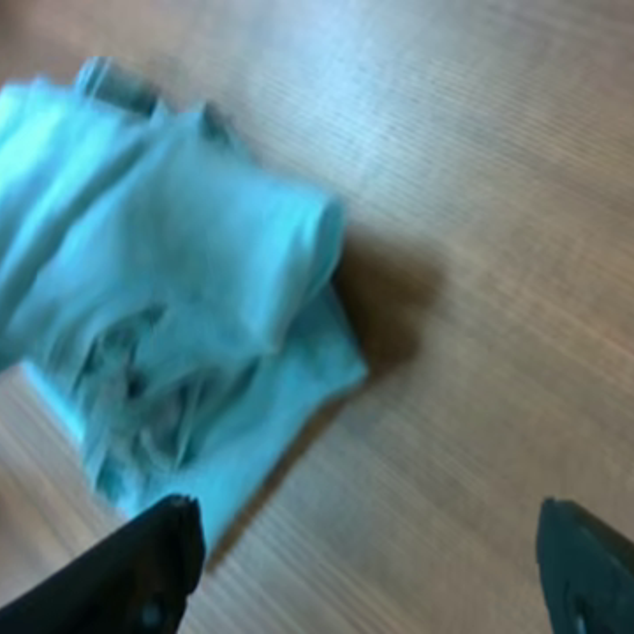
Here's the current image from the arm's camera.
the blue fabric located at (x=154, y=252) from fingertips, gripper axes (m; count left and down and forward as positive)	[0.085, -0.001, 0.140]
